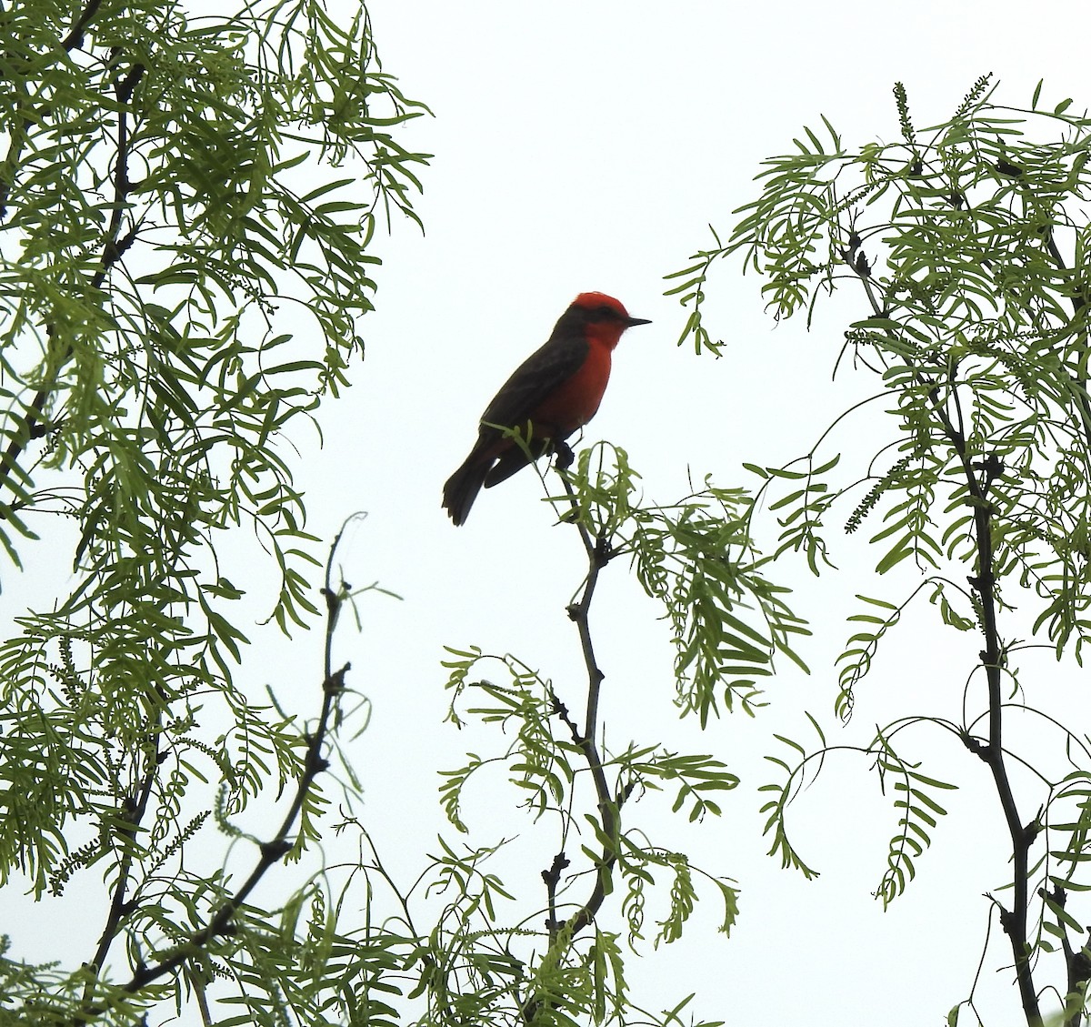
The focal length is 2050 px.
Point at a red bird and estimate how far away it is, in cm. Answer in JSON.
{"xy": [544, 397], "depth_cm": 96.5}
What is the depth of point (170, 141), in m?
0.70
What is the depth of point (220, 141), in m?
0.69
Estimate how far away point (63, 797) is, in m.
0.72
